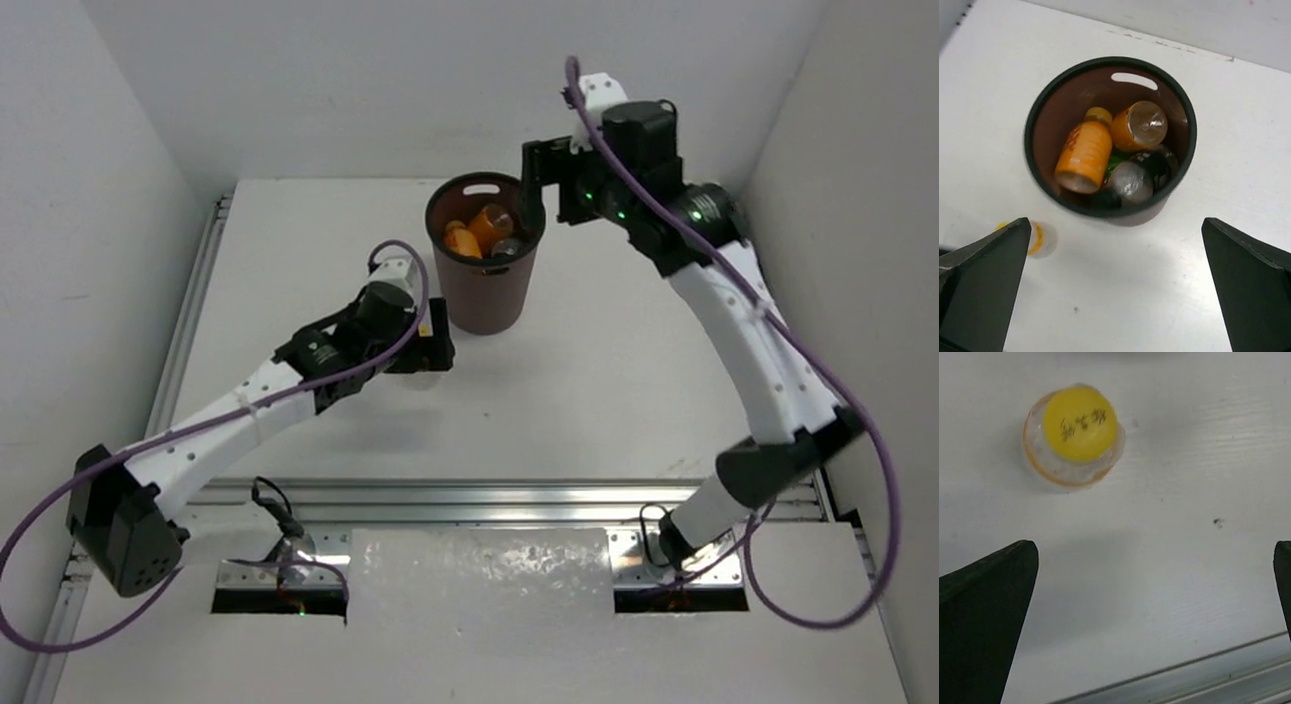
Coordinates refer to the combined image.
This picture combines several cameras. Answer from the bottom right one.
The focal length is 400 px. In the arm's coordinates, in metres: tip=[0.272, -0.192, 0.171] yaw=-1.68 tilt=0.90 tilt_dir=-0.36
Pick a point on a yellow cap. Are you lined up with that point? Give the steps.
Yellow cap: pixel (1074, 434)
Going straight down, the gripper lands at: (1099, 522)
Offset right in the picture ~ -0.027 m
Offset up in the picture ~ 0.046 m
Picture right, in the arm's axes = (cos(yaw), sin(yaw)) = (cos(-1.68), sin(-1.68)) = (-0.109, -0.994)
Picture up, in the arm's axes = (-sin(yaw), cos(yaw)) = (0.994, -0.109)
Move = offset right * picture right + offset up * picture up = -0.027 * (-0.109, -0.994) + 0.046 * (0.994, -0.109) = (0.049, 0.022) m
Target = tip + move = (0.272, -0.192) + (0.049, 0.022) = (0.321, -0.170) m
Length of the move = sqrt(0.049**2 + 0.022**2) = 0.054 m
Lined up (within 0.02 m)? 0.054 >= 0.02, so no
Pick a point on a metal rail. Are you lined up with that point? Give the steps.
Metal rail: pixel (1198, 683)
Going straight down, the gripper lands at: (1099, 522)
Offset right in the picture ~ 0.084 m
Offset up in the picture ~ -0.145 m
Picture right, in the arm's axes = (cos(yaw), sin(yaw)) = (cos(-1.68), sin(-1.68)) = (-0.109, -0.994)
Picture up, in the arm's axes = (-sin(yaw), cos(yaw)) = (0.994, -0.109)
Move = offset right * picture right + offset up * picture up = 0.084 * (-0.109, -0.994) + (-0.145) * (0.994, -0.109) = (-0.153, -0.068) m
Target = tip + move = (0.272, -0.192) + (-0.153, -0.068) = (0.119, -0.260) m
Length of the move = sqrt((-0.153)**2 + (-0.068)**2) = 0.167 m
Lined up (within 0.02 m)? 0.167 >= 0.02, so no
